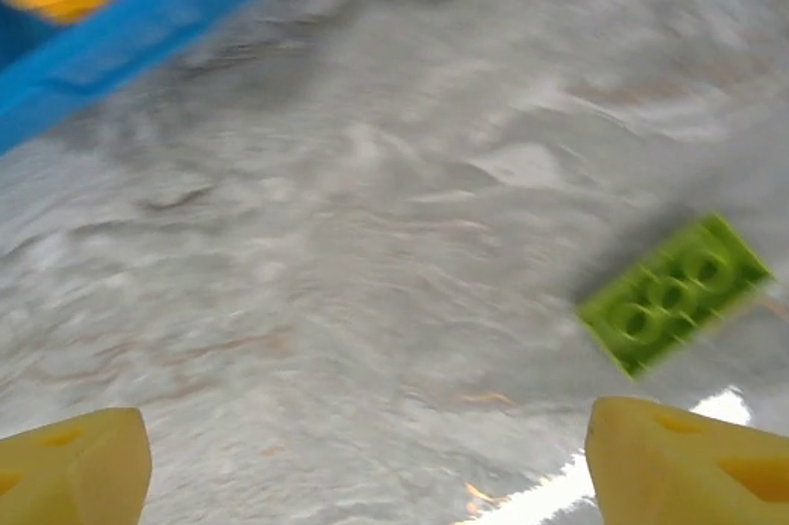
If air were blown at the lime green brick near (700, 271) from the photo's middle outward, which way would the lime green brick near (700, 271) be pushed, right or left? right
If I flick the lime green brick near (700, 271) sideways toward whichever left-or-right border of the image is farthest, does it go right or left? left
